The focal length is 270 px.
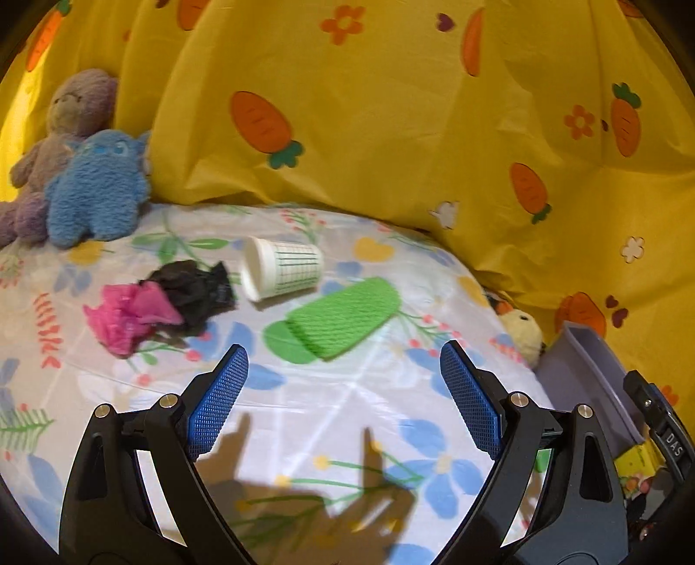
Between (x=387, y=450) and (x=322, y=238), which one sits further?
(x=322, y=238)

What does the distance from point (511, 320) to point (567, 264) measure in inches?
9.88

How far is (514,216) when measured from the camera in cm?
49.7

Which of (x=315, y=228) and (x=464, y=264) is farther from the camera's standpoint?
(x=464, y=264)

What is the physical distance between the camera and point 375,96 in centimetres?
32.1

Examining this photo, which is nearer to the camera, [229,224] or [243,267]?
[243,267]

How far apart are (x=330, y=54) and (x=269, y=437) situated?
0.496 meters

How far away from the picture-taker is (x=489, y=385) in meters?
0.075

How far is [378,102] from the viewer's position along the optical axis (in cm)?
32.5

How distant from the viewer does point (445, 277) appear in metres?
0.395

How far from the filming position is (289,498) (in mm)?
128

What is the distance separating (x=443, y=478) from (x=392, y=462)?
4.9 centimetres

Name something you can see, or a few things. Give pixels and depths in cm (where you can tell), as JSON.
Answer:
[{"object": "crumpled black bag", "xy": [195, 290], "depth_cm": 18.4}, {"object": "blue plush", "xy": [97, 187]}, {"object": "mauve teddy", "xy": [65, 131]}, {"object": "paper cup", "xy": [279, 274], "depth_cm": 25.7}, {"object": "crumpled pink bag", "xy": [130, 317], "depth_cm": 16.9}, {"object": "bed", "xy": [330, 417], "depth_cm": 19.2}]

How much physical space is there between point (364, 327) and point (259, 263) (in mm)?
121

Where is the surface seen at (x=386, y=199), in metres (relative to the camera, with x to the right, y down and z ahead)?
(0.072, -0.131, 0.429)

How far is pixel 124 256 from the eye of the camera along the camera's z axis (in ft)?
0.839

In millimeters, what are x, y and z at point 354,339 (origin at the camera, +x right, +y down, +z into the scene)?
(10, 60, 249)

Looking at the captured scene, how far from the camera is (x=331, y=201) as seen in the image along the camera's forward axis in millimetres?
457
